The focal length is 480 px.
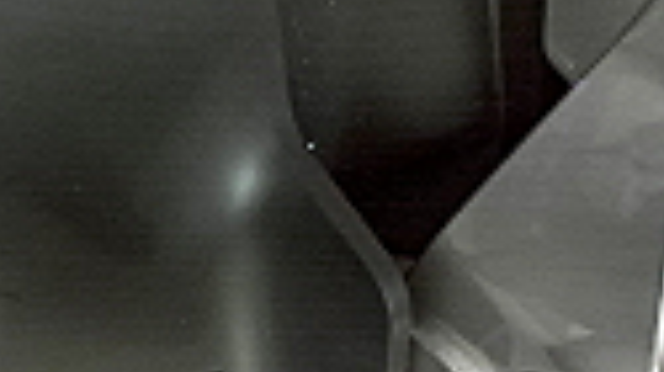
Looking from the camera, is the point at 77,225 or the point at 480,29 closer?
the point at 77,225

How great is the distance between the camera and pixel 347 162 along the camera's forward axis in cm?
23.6

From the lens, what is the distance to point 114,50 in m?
0.122

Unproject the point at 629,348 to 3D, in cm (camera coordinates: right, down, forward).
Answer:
(9.5, 5.2, 15.9)

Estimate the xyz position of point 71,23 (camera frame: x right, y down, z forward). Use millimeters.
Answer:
(-64, -40, 114)

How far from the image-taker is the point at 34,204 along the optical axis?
11.3 centimetres

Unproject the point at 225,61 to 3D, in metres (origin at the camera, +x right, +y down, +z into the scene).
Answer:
(-0.033, -0.038, 0.146)

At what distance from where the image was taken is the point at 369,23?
233 mm

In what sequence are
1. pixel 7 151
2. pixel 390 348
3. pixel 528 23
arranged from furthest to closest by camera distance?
pixel 528 23
pixel 390 348
pixel 7 151

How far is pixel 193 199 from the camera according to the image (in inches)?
5.71

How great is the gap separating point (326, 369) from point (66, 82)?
12.3 centimetres

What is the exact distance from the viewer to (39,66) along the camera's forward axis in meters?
0.110

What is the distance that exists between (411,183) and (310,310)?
12.0cm

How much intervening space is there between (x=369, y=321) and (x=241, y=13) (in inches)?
4.15

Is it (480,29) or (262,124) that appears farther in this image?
(480,29)

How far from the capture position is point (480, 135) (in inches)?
12.12

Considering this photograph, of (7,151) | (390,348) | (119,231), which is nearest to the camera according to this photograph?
(7,151)

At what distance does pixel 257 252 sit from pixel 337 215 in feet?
0.098

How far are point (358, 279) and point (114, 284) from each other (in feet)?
0.243

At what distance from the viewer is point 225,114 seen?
0.149m

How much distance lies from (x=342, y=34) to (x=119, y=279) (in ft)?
0.479

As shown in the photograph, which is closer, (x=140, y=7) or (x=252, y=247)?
(x=140, y=7)

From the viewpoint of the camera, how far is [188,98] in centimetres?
13.9
